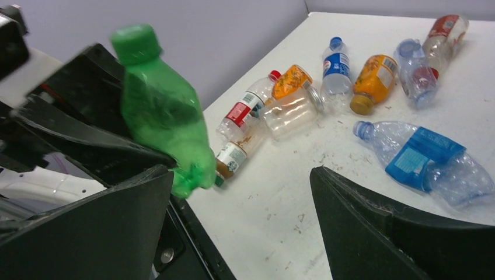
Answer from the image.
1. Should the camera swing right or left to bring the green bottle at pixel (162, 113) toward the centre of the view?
Left.
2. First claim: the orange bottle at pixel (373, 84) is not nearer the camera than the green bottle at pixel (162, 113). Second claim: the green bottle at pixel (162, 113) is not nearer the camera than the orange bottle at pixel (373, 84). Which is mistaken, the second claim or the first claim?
The second claim.
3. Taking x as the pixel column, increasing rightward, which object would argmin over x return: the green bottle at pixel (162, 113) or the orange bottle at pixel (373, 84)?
The green bottle.
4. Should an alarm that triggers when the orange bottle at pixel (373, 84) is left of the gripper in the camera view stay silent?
Yes.
